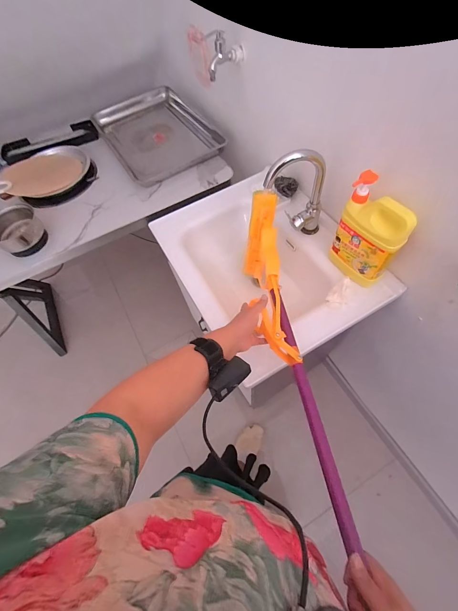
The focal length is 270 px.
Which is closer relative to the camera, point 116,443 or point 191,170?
point 116,443

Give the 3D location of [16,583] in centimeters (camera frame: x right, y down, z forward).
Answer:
(-9.8, 12.7, 12.6)

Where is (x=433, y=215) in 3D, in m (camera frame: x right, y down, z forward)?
(0.443, -0.194, 0.593)

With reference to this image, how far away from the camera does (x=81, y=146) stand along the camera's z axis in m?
1.127

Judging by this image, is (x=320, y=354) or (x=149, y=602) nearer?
(x=149, y=602)

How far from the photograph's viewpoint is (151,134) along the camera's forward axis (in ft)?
3.852

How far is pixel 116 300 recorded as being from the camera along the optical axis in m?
1.762

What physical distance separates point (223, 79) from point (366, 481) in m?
1.732

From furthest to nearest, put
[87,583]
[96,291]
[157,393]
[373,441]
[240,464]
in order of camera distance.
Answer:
[96,291], [373,441], [240,464], [157,393], [87,583]

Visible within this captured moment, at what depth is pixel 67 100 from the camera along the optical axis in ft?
4.652

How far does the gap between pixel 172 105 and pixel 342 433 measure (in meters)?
1.701

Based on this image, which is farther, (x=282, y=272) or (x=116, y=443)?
(x=282, y=272)

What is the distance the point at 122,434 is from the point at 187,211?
0.759 meters

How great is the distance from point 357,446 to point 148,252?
154.5 cm

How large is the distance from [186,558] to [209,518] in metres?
0.043

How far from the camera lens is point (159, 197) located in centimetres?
97.0

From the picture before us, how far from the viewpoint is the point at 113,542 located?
0.558ft

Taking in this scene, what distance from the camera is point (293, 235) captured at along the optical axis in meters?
0.841

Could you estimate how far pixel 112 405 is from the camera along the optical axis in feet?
1.073

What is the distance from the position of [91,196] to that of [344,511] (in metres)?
1.132

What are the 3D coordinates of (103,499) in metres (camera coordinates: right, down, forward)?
(-0.088, 0.136, 0.192)

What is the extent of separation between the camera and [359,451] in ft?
4.020

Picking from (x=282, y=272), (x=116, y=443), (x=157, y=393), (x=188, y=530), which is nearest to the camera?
(x=188, y=530)
